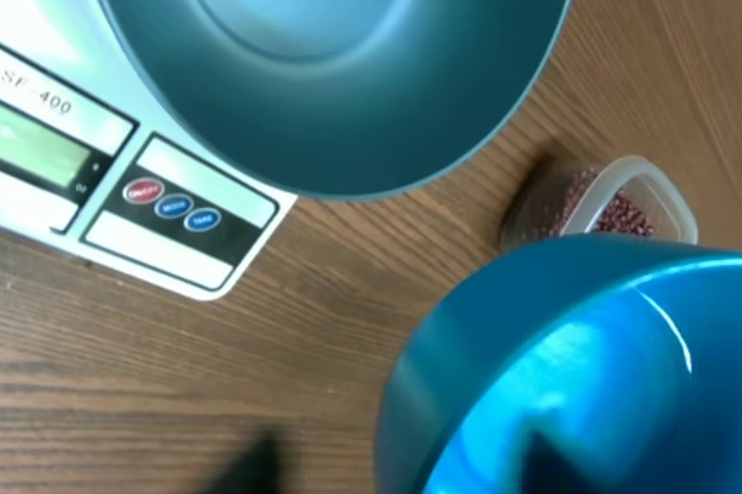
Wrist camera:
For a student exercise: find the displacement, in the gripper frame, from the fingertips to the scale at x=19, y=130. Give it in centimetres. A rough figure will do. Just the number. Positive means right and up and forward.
[-14, +2, +13]
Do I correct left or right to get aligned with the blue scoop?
right
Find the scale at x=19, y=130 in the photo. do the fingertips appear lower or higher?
lower
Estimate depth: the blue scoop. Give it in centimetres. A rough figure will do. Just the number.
11
